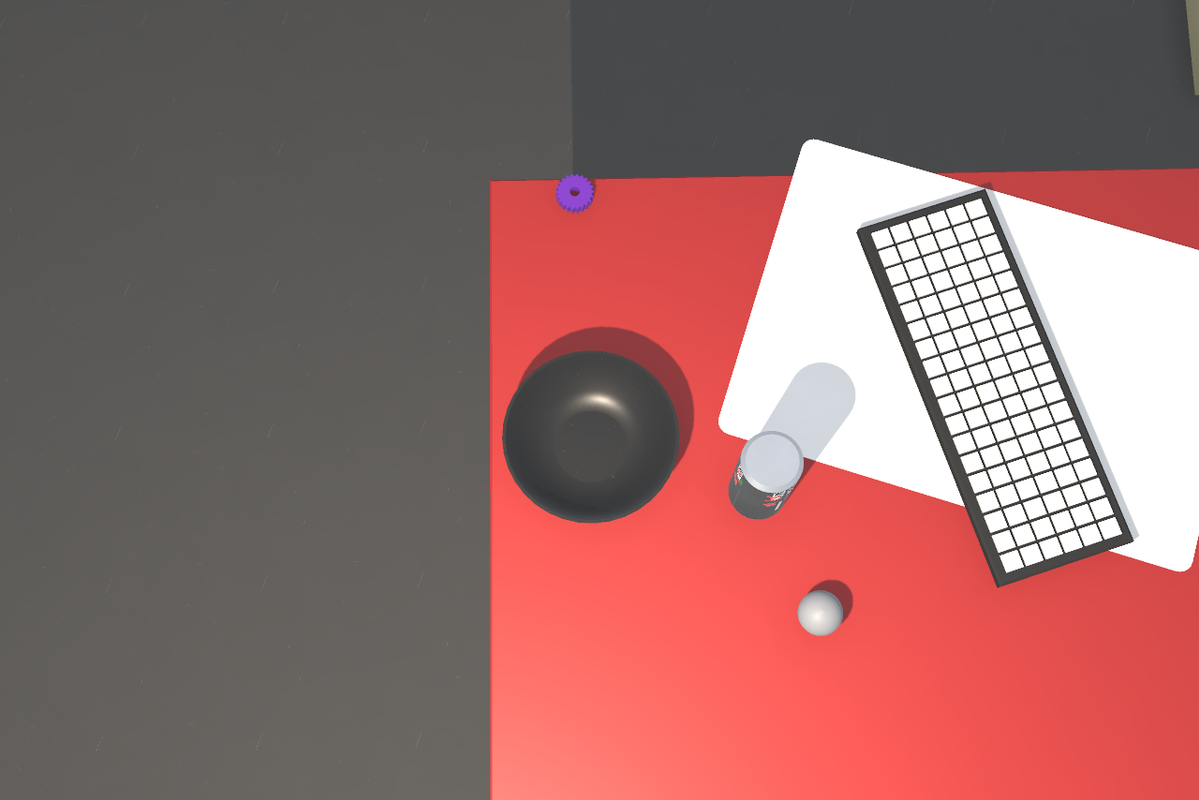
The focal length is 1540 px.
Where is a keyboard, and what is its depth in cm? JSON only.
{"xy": [993, 389], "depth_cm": 141.7}
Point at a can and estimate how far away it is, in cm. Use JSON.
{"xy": [765, 474], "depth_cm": 127.9}
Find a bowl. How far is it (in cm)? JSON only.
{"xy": [590, 437], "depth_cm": 142.1}
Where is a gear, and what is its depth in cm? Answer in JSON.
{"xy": [576, 186], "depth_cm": 147.6}
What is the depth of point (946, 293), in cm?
144.0
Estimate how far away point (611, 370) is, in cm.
140.9
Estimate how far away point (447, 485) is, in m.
2.03
